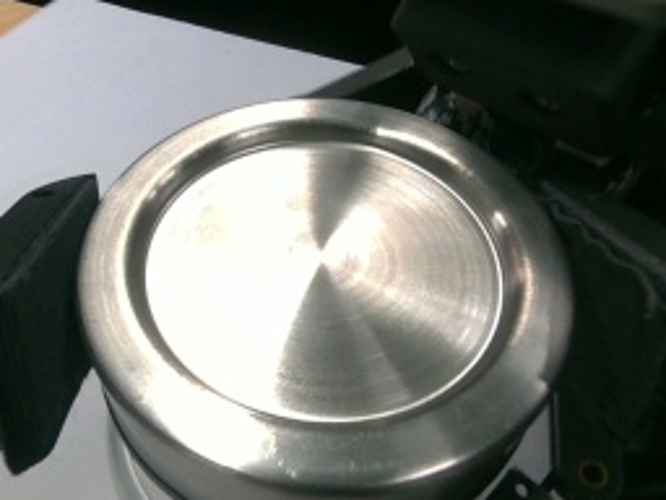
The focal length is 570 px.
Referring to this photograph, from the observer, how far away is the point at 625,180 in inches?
5.02

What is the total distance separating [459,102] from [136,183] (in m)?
0.08

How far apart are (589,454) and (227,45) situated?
469 millimetres

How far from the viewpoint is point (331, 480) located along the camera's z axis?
0.07m

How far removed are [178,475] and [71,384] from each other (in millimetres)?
26

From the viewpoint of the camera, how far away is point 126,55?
47.3 cm

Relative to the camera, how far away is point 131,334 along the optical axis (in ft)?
0.24

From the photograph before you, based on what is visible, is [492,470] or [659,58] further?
[659,58]

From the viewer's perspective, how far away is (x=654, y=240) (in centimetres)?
8.5

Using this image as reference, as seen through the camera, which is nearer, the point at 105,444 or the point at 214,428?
the point at 214,428

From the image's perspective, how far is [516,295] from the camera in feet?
0.28

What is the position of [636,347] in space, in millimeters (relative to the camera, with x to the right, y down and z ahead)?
(42, 14, 83)

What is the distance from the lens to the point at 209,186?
94 mm

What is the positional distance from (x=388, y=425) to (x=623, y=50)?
68 millimetres

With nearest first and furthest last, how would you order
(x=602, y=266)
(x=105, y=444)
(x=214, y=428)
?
(x=214, y=428) < (x=602, y=266) < (x=105, y=444)

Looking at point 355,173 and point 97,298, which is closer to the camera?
point 97,298

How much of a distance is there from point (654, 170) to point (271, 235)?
8.7 cm

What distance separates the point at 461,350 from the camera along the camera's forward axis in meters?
0.08

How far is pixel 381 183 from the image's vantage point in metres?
0.10

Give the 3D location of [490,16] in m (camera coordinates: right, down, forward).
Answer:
(0.027, -0.040, 0.102)

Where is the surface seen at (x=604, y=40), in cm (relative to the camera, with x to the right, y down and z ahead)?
(4.2, -3.3, 9.4)

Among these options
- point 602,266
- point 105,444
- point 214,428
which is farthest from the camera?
point 105,444

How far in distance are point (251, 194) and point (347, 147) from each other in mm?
20
